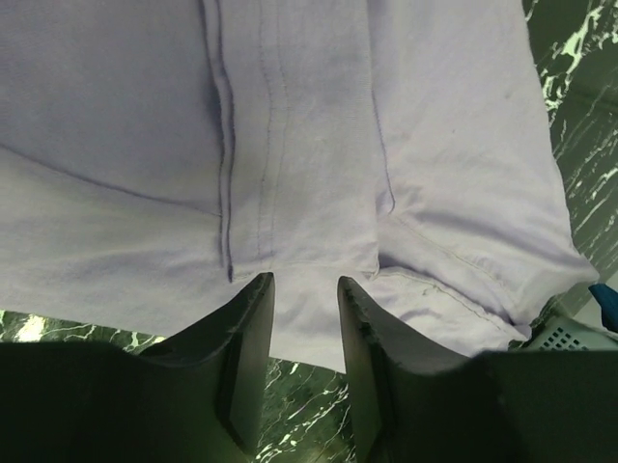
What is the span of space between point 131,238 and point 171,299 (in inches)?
1.61

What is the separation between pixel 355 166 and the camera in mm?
183

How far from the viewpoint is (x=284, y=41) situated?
0.442 feet

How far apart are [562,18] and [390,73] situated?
12.8 centimetres

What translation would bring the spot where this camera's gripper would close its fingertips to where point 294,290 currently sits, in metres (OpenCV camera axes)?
(-0.007, 0.013, 0.066)

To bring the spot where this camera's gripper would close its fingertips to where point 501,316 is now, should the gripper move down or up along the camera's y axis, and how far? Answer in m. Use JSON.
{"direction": "down", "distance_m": 0.077}

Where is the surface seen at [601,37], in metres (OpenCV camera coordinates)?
(0.188, -0.128, 0.242)

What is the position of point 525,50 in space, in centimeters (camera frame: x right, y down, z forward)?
(11.6, -9.9, 20.0)

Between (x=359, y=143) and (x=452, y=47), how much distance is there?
0.064m

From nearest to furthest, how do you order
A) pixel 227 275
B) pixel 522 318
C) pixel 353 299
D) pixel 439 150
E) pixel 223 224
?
pixel 353 299 → pixel 223 224 → pixel 227 275 → pixel 439 150 → pixel 522 318

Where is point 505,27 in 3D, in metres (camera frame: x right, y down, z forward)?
(0.097, -0.104, 0.186)

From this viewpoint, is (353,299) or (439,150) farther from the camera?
(439,150)

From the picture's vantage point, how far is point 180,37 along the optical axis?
0.117m

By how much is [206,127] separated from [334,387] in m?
0.265

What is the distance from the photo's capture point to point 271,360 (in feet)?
0.836

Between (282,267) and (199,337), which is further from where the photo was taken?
(282,267)

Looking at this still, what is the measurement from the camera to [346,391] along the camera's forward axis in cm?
34.8

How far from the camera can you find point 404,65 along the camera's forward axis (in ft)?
0.552

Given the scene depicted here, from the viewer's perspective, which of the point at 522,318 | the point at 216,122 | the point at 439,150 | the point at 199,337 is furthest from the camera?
the point at 522,318

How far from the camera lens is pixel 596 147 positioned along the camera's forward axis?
1.091 feet

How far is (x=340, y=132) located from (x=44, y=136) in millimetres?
109

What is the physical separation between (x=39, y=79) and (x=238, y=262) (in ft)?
0.330

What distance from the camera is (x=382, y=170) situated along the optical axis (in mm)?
196

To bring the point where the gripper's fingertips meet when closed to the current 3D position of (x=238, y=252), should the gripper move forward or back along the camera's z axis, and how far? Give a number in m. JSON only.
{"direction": "forward", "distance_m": 0.025}

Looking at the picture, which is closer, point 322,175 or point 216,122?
point 216,122

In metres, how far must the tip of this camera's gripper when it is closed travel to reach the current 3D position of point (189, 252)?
0.053

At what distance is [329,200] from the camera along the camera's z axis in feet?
0.605
